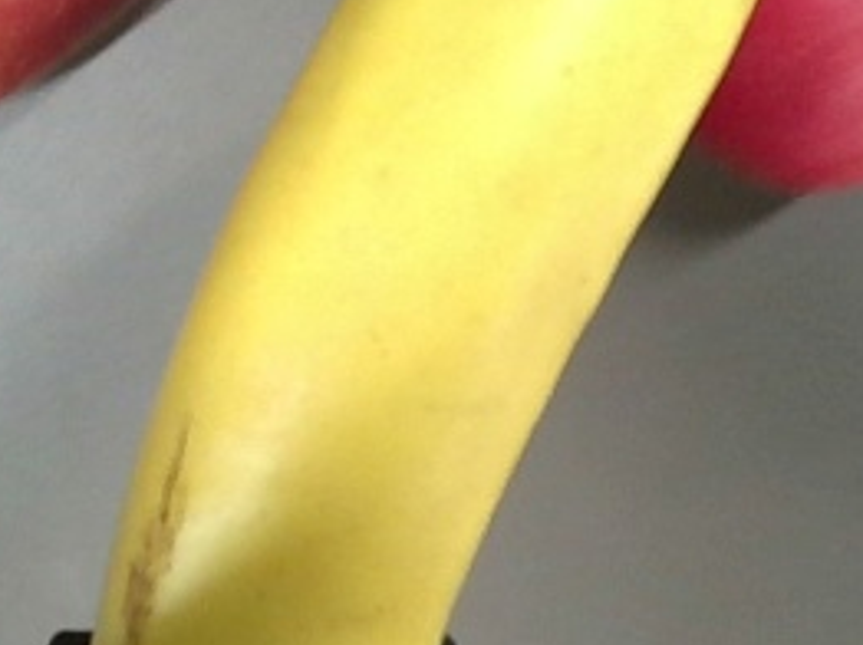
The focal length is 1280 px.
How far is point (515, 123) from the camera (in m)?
0.12
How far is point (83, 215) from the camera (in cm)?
32.1
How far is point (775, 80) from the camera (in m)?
0.24
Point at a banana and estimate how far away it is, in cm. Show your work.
Pixel: (492, 110)
Opposite edges: (205, 276), (540, 404)
Span in the image = √((540 - 205)² + (404 - 276)²) = 359 px
Actual span ≈ 3.6 cm
Depth = focal length · actual span / span in the image = 1280 · 3.6 / 359 = 12.8 cm
